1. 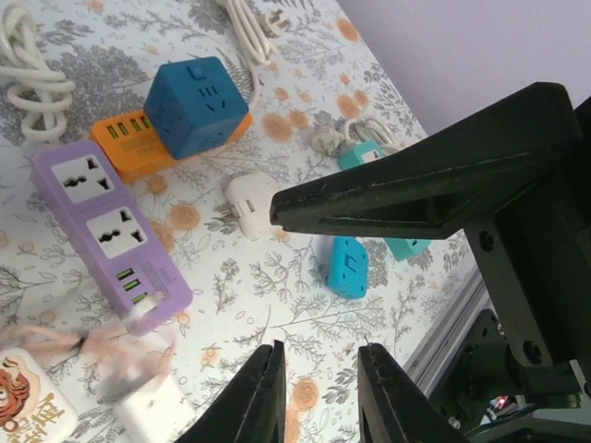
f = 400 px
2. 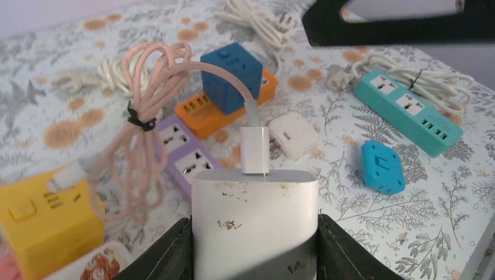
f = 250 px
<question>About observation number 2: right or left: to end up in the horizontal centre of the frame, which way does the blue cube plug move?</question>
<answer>left</answer>
